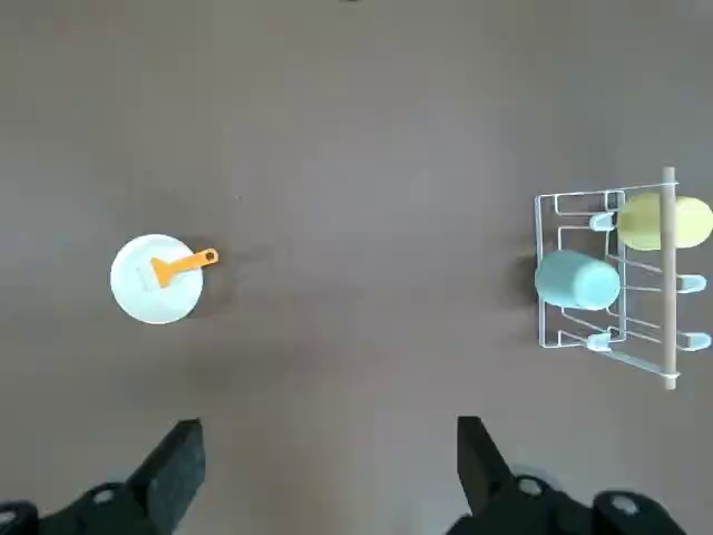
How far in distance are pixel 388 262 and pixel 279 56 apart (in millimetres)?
326

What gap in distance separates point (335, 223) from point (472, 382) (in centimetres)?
31.5

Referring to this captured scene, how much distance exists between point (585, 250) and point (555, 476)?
0.356 metres

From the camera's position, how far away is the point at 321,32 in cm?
59.6

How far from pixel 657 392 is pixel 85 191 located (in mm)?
904

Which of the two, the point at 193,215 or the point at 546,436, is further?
the point at 546,436

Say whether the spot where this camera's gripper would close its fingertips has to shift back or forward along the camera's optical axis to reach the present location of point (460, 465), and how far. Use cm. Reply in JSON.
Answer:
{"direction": "back", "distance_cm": 2.1}

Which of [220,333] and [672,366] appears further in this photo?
[220,333]

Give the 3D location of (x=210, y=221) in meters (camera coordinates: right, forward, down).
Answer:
(-0.210, 0.612, -0.068)

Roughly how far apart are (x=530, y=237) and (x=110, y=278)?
0.610m

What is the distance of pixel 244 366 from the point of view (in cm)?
63.1

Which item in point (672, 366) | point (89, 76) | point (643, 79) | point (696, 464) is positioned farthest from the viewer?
point (696, 464)

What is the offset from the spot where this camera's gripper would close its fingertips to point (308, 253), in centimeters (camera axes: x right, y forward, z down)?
(-6.3, 46.7, -7.7)

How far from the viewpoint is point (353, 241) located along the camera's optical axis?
24.57 inches

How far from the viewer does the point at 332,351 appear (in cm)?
63.6

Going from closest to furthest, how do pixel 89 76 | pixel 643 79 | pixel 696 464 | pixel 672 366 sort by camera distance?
pixel 672 366
pixel 89 76
pixel 643 79
pixel 696 464

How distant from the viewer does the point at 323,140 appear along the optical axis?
610 mm

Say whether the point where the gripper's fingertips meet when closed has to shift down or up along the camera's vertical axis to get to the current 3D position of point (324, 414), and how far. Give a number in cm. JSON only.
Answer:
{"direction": "down", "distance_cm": 16.1}

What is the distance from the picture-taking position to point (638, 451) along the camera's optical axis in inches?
26.57

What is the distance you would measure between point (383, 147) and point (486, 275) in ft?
0.786

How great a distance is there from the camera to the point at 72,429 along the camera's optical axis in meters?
0.625

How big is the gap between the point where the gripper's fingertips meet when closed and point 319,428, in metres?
0.525

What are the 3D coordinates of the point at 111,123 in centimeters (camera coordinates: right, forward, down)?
(-34.0, 59.2, -20.2)

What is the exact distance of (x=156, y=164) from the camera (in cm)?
60.0

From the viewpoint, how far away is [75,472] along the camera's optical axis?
0.630 metres

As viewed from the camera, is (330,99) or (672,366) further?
(330,99)

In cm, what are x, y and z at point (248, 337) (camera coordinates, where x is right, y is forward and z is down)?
(-15.9, 62.9, 9.9)
